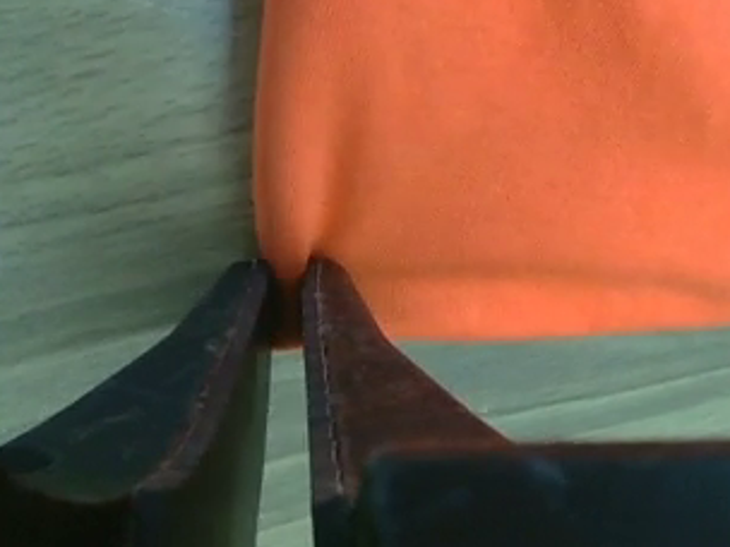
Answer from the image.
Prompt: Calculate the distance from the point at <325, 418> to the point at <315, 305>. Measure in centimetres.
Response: 3.4 centimetres.

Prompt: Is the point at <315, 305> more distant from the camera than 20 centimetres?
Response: Nope.

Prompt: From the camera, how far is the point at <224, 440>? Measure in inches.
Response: 3.1 inches.

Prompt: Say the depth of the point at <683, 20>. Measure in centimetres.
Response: 14.3 centimetres.

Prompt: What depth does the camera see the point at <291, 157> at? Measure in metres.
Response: 0.136 metres.

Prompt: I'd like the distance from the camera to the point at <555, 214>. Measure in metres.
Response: 0.156 metres.

